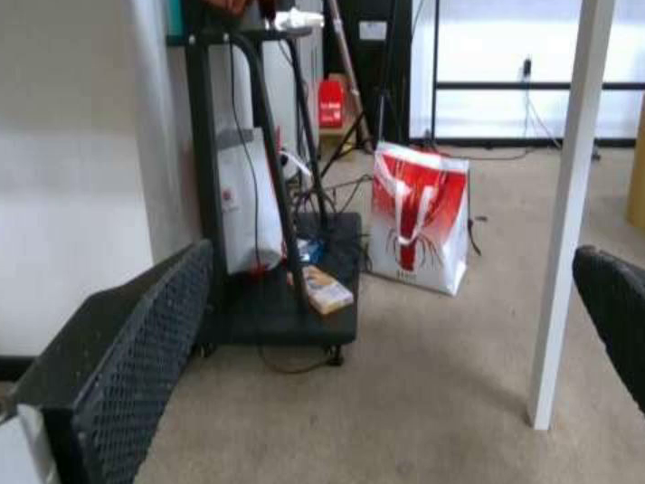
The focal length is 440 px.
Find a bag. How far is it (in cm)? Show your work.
Location: (420, 235)
Edge pixels: (371, 215), (466, 222)
Span in the image = √((466 − 371)² + (222 − 215)²) = 95 px
True span ≈ 28.9 cm
Depth = focal length × true span ÷ span in the image = 440 × 28.9 ÷ 95 = 133.9 cm
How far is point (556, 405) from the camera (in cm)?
94.4
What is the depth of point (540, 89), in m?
2.67
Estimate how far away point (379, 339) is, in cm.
115.3
